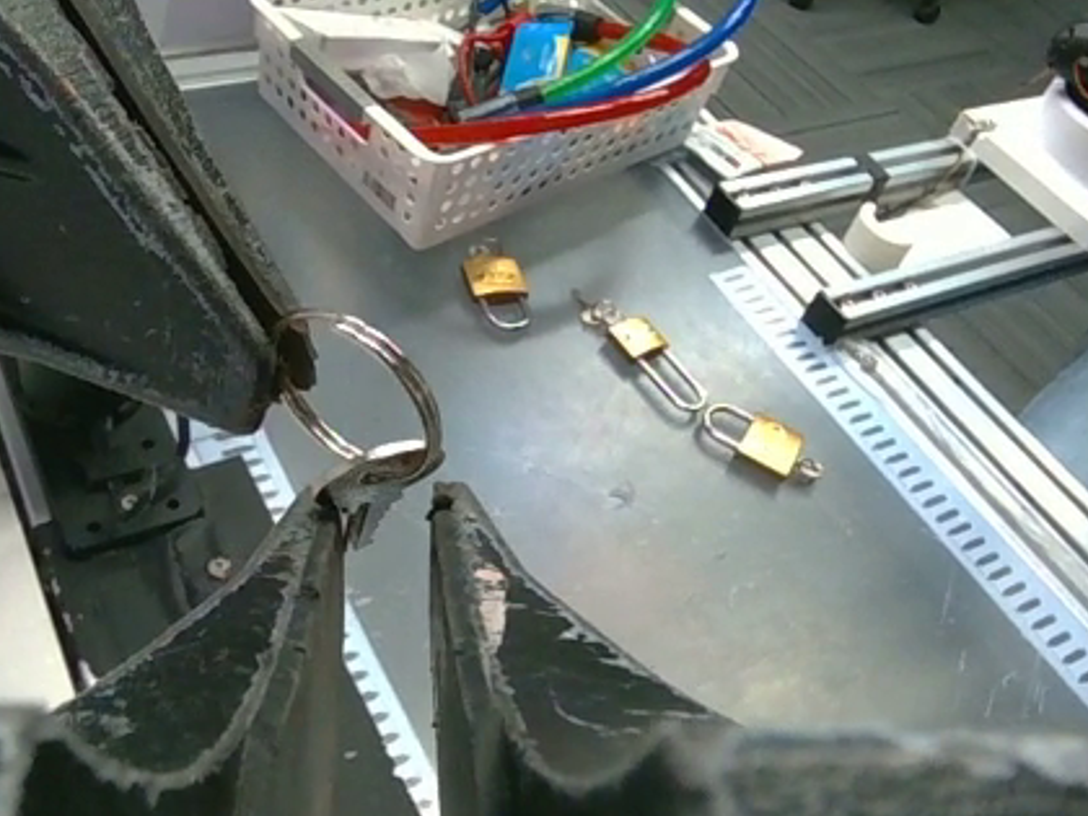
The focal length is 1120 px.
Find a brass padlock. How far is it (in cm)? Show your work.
Pixel: (628, 330)
Opposite edges: (597, 303), (706, 406)
Size in pixels = sqrt((706 - 597)^2 + (406 - 303)^2) = 150 px
True size ≈ 9.4 cm
Depth = focal length * true size / size in pixels = 1120 * 9.4 / 150 = 70.2 cm
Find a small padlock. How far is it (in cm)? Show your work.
Pixel: (498, 288)
Opposite edges: (479, 248), (520, 329)
Size in pixels = sqrt((520 - 479)^2 + (329 - 248)^2) = 91 px
True size ≈ 6.0 cm
Depth = focal length * true size / size in pixels = 1120 * 6.0 / 91 = 73.8 cm
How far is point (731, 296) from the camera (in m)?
0.752
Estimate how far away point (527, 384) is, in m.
0.665
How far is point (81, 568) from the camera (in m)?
0.533
